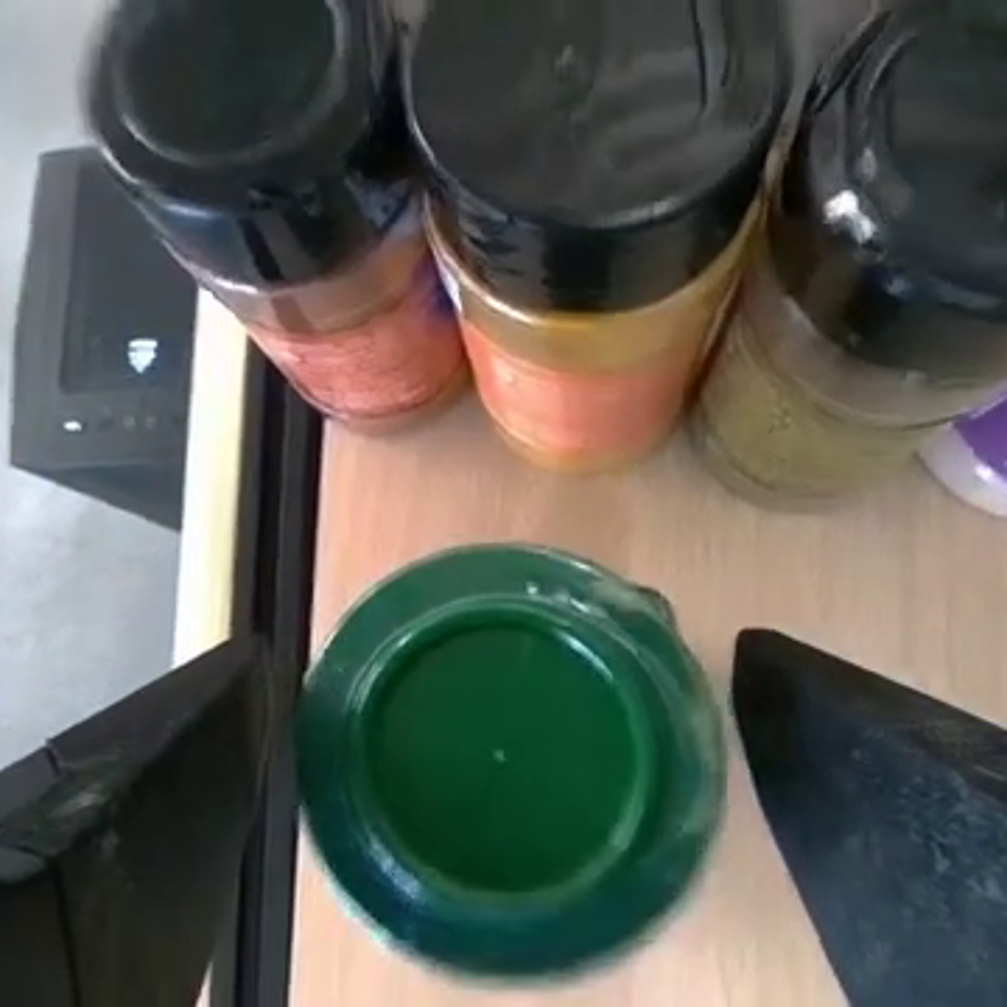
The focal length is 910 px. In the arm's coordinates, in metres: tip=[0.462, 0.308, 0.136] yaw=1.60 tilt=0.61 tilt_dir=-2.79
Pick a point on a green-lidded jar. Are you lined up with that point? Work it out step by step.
Green-lidded jar: pixel (504, 734)
Going straight down, the gripper lands at: (503, 669)
Gap right in the image ≈ 0.003 m
Gap up in the image ≈ -0.007 m
Image right, in the arm's axes = (cos(yaw), sin(yaw)) = (cos(1.60), sin(1.60)) = (-0.029, 1.000)
Image up, in the arm's axes = (-sin(yaw), cos(yaw)) = (-1.000, -0.029)
Move = gap right × image right + gap up × image up = 0.003 × (-0.029, 1.000) + (-0.007) × (-1.000, -0.029) = (0.007, 0.003) m
New position = tip + move = (0.462, 0.308) + (0.007, 0.003) = (0.469, 0.311) m
Length of the move = √(0.007² + 0.003²) = 0.008 m
Lined up (within 0.02 m)? 0.008 < 0.02, so yes
